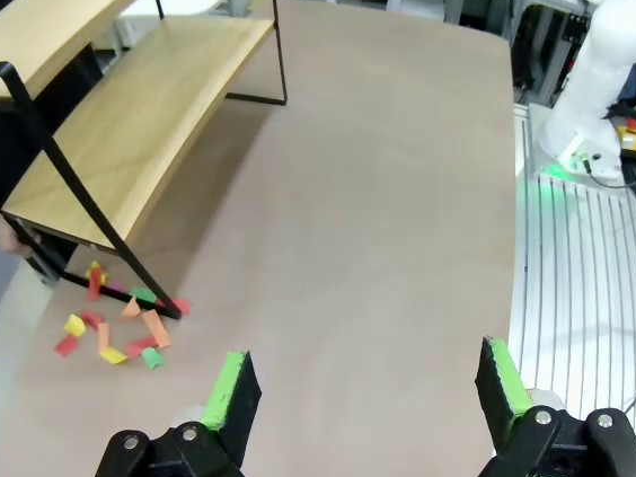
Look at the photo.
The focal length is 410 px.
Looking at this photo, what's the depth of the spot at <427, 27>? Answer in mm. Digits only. 829
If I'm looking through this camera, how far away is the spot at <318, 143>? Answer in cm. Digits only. 62.4
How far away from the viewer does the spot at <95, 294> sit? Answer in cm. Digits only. 48.9
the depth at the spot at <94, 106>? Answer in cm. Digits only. 45.6
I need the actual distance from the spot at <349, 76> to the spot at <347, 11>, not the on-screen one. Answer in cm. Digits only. 27.5
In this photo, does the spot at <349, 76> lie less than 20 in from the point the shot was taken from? no
